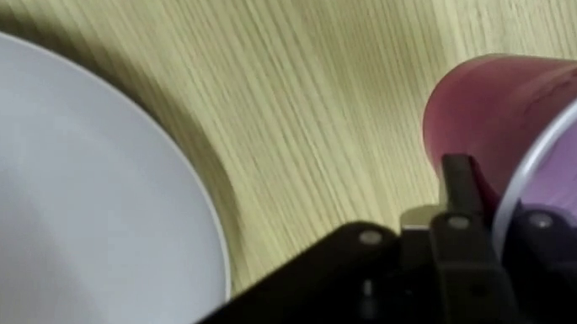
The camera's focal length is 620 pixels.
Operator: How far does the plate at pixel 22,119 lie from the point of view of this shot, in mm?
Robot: Looks like 291 millimetres.
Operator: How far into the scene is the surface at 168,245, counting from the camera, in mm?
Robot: 319 millimetres.
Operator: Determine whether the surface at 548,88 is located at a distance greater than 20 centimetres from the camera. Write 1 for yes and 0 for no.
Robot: 0
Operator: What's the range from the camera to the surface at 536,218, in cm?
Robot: Its depth is about 13 centimetres.
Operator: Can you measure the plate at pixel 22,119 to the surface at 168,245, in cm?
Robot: My estimate is 9 centimetres.
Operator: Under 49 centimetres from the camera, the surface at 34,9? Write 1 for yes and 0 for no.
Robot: 1
